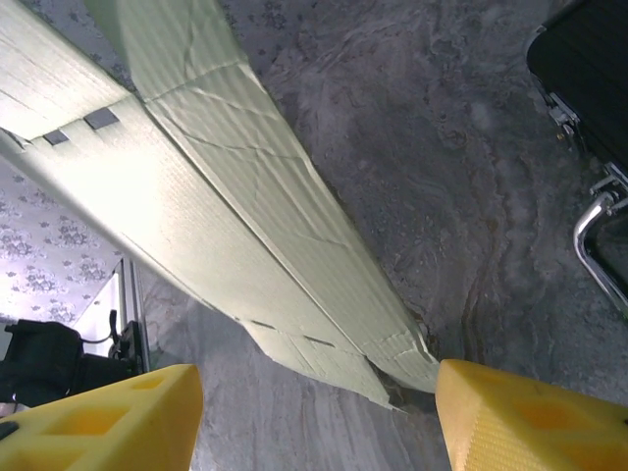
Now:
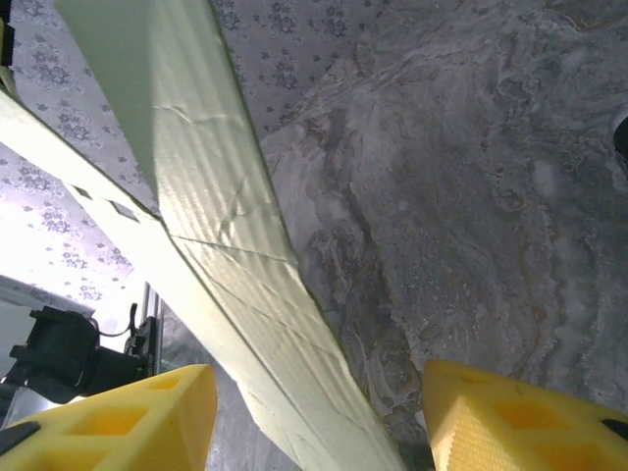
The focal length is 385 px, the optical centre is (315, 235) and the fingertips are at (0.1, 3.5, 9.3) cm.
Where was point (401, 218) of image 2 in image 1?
[363, 175]
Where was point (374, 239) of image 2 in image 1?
[341, 199]
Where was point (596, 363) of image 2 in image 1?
[541, 251]
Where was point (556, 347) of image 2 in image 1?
[509, 247]
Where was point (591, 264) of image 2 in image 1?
[527, 175]
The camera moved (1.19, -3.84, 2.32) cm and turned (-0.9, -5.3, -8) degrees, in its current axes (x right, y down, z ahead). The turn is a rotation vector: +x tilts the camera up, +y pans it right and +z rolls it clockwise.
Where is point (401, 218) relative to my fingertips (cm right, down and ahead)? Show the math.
In image 1: (363, 175)
Lens distortion: small
With the camera's turn undone = (363, 175) rotated by (0.9, 5.3, 8) degrees = (408, 178)
Disparity in y = 178 - 218 = -40 px
Pixels from centre = 178 - 235 = -57 px
Depth = (focal length * move down - pixels from centre * move ahead) / disparity = (385 * (-3.84) - (-57) * 2.32) / (-40) = (-1478.4 - (-132.24)) / (-40) = -1346.16 / (-40) = 33.7 cm
Right of the camera = (x - centre x) * depth / focal length = (401 - 315) * 33.7 / 385 = 7.5 cm
Down from the camera = (y - centre y) * depth / focal length = (218 - 235) * 33.7 / 385 = -1.5 cm
From the fingertips = (right, down, depth) - fingertips = (7.5, -1.5, 33.7) - (0.1, 3.5, 9.3) = (7.4, -5.0, 24.4) cm
Is that point where the fingertips would close? no
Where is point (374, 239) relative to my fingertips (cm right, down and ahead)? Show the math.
In image 1: (341, 199)
Lens distortion: small
With the camera's turn undone = (341, 199) rotated by (0.9, 5.3, 8) degrees = (382, 199)
Disparity in y = 199 - 239 = -40 px
Pixels from centre = 199 - 235 = -36 px
Depth = (focal length * move down - pixels from centre * move ahead) / disparity = (385 * (-3.84) - (-36) * 2.32) / (-40) = (-1478.4 - (-83.52)) / (-40) = -1394.88 / (-40) = 34.9 cm
Right of the camera = (x - centre x) * depth / focal length = (374 - 315) * 34.9 / 385 = 5.3 cm
Down from the camera = (y - centre y) * depth / focal length = (239 - 235) * 34.9 / 385 = 0.4 cm
From the fingertips = (right, down, depth) - fingertips = (5.3, 0.4, 34.9) - (0.1, 3.5, 9.3) = (5.2, -3.1, 25.6) cm
Is that point where the fingertips would close? no
